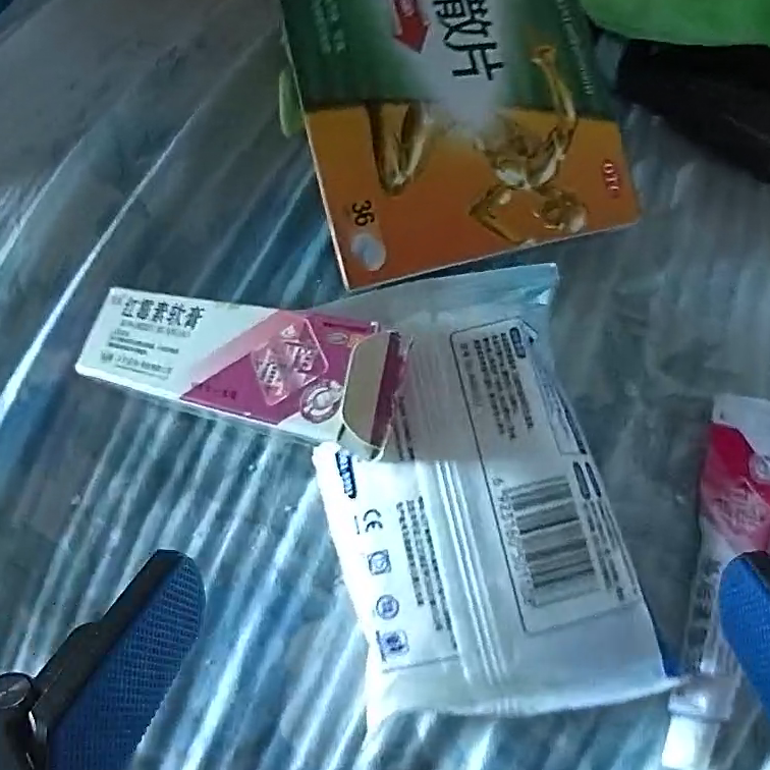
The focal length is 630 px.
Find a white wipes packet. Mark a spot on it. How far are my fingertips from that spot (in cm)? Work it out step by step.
Where the fingertips would meet: at (469, 545), depth ≈ 12.9 cm
White wipes packet: at (483, 557), depth ≈ 13.0 cm
Ahead = object depth - fingertip depth = 13.0 - 12.9 = 0.1 cm
Right of the fingertips ≈ 0.3 cm
Down from the fingertips ≈ 0.3 cm
Total distance = sqrt(ahead^2 + right^2 + down^2) = sqrt(0.1^2 + 0.3^2 + 0.3^2) = 0.4 cm
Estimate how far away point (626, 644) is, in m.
0.122
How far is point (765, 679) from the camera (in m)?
0.087
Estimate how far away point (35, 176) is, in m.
0.220
